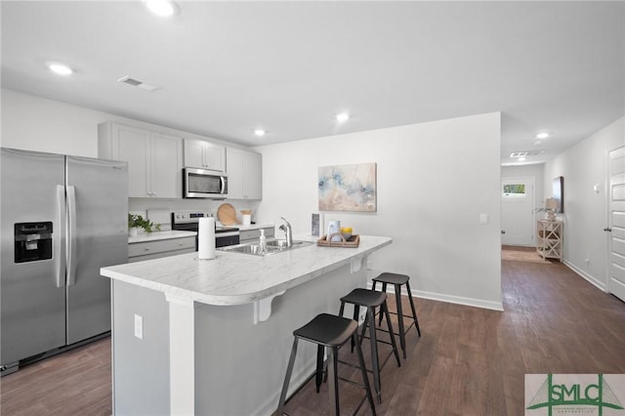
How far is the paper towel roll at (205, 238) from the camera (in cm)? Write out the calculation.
Endpoints: (206, 216), (206, 259)
Real size ≈ 27.9 cm
Size in the image = 259 - 216 = 43 px
Focal length ≈ 300 px
Depth = focal length · real size / size in the image = 300 · 27.9 / 43 = 194.7 cm
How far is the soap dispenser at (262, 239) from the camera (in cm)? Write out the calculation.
Endpoints: (262, 228), (262, 254)
Real size ≈ 20.3 cm
Size in the image = 254 - 228 = 26 px
Depth = focal length · real size / size in the image = 300 · 20.3 / 26 = 234.2 cm
